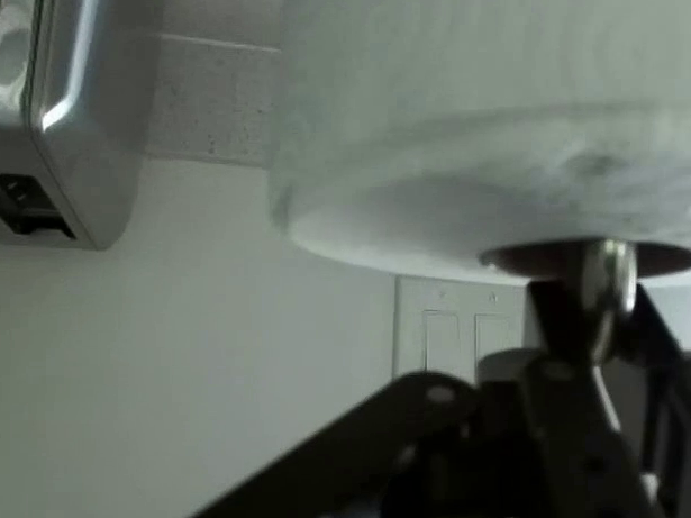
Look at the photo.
The spot at pixel <278, 400> sits deeper in the scene than the spot at pixel <638, 309>, by 52.3 cm.
Looking through the camera, the spot at pixel <276, 398> is about 66.6 cm away.
The Euclidean distance from the spot at pixel <461, 39> to the spot at pixel <601, 412> measures 5.2 cm.
Looking through the camera, the spot at pixel <434, 387> is about 11.9 cm away.
Between the spot at pixel <276, 398> and the spot at pixel <684, 470>, the distance is 56.4 cm.
The distance from the spot at pixel <434, 387> to the spot at pixel <278, 400> is 55.9 cm.
Judging by eye, the spot at pixel <684, 470> is 11.6 cm from the camera.
The range from the camera to the spot at pixel <461, 39> is 9.6 cm.
